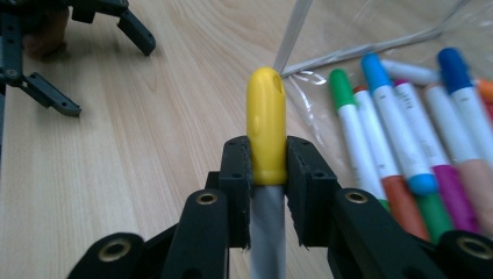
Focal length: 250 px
**Question:** A speaker who always confuses left and right asks for 'the left one' of the yellow marker at (x=265, y=95) and the blue-capped marker at (x=418, y=174) in this picture. Which do they actually want, the blue-capped marker at (x=418, y=174) or the yellow marker at (x=265, y=95)?
**Answer:** the blue-capped marker

**Question:** Adding atmospheric haze in post, where far objects fade toward gray, which of the yellow marker at (x=265, y=95) or the blue-capped marker at (x=418, y=174) would keep more of its original color?
**Answer:** the yellow marker

**Question:** A robot reported the yellow marker at (x=265, y=95) as the less distant object compared with the blue-capped marker at (x=418, y=174). Was that report accurate?
**Answer:** yes

**Question:** Rejecting the object shown higher in the frame, which of the yellow marker at (x=265, y=95) or the blue-capped marker at (x=418, y=174) would be chosen?
**Answer:** the blue-capped marker

